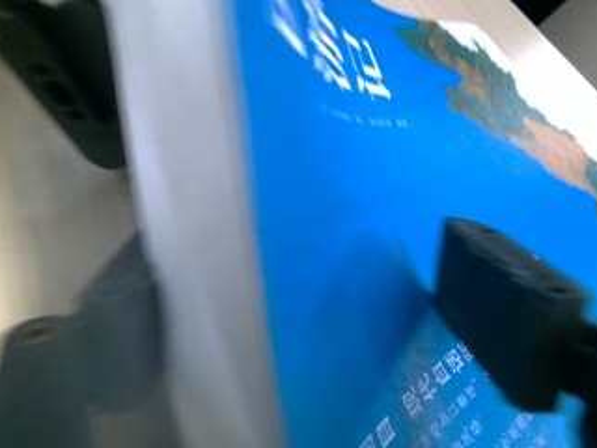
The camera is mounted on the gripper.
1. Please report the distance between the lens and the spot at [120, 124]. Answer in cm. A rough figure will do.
9cm
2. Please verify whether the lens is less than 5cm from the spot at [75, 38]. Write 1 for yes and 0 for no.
0
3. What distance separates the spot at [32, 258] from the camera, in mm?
100mm
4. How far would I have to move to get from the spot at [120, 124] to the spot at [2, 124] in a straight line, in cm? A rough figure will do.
6cm
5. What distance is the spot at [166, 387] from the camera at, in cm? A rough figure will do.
8cm
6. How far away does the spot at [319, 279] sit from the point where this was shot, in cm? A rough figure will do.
10cm
